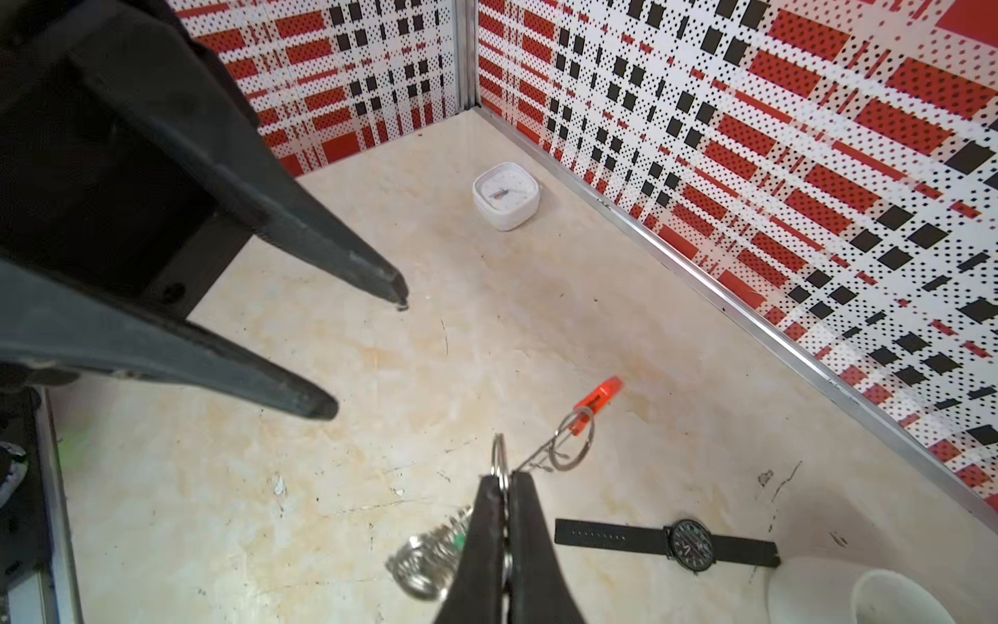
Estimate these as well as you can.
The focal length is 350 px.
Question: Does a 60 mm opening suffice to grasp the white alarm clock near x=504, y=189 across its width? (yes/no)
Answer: no

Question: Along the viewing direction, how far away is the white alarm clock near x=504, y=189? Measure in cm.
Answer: 54.7 cm

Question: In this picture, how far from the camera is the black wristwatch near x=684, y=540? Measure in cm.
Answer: 33.6 cm

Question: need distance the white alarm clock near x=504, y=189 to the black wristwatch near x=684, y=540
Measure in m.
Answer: 0.468 m

